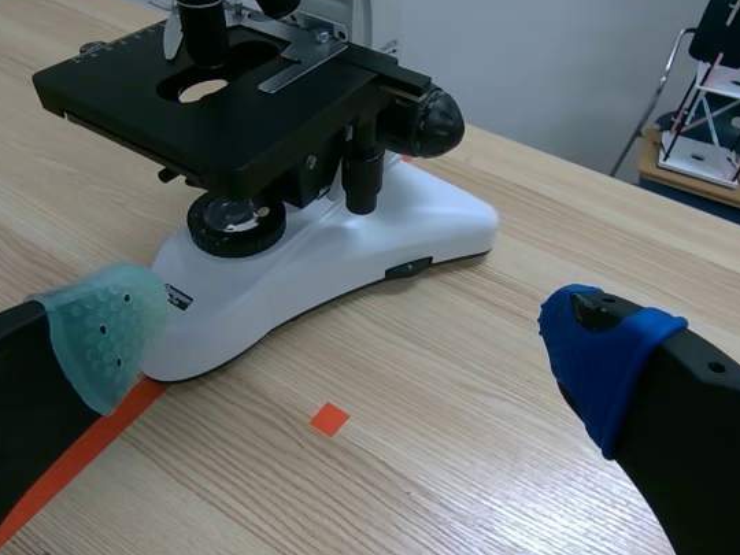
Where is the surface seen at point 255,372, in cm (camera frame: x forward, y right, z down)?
(38.0, -8.0, 6.7)

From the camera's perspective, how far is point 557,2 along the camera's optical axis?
124.1cm

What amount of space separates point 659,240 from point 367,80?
34.8 cm

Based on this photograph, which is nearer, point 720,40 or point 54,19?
point 54,19

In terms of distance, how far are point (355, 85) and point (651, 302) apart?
1.032ft

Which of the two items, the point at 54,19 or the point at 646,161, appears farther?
the point at 646,161

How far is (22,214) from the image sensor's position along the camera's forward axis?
0.481m

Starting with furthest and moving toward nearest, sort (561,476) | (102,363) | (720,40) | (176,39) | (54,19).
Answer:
(720,40) > (54,19) > (561,476) > (176,39) > (102,363)

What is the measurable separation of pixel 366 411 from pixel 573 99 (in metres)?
1.292

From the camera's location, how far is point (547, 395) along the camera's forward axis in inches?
14.79

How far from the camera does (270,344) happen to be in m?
0.396

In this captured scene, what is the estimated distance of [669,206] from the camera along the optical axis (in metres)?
0.530

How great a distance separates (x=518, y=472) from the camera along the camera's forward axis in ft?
1.105

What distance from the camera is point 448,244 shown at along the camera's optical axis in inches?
16.99

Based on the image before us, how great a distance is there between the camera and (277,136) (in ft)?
0.822

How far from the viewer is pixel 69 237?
0.463 m

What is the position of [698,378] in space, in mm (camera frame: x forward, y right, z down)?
(77, 49, 15)

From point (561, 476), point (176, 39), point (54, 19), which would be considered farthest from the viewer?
point (54, 19)

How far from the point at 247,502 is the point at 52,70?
26.0 cm

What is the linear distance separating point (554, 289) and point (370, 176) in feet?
0.649

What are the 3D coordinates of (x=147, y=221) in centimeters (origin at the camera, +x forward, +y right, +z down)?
(48.1, -19.6, -4.9)

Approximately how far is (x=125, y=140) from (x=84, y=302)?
18.5 centimetres

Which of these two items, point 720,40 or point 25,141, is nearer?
point 25,141
